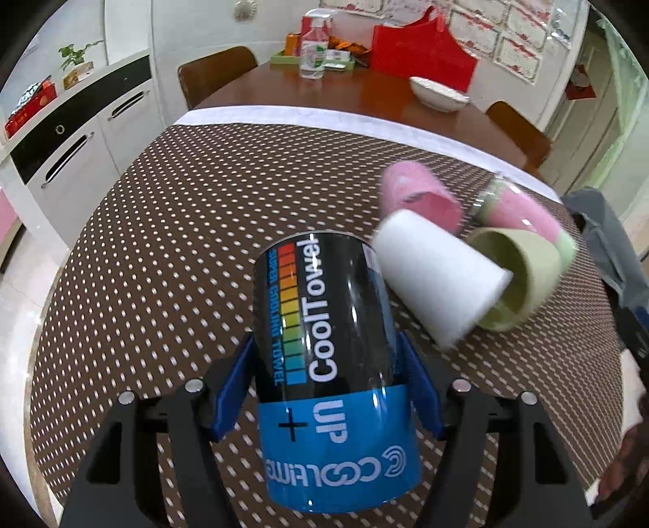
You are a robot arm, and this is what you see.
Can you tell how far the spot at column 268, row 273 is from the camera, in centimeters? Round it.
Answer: Depth: 10cm.
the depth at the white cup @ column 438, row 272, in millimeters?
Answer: 141mm or so.
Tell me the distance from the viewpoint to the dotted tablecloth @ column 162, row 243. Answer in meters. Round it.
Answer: 0.19m, roughly.
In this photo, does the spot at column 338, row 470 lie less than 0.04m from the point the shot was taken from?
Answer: no
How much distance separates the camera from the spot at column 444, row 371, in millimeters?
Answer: 79mm from the camera.
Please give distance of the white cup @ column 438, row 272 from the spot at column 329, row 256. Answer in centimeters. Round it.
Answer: They're about 8cm apart.
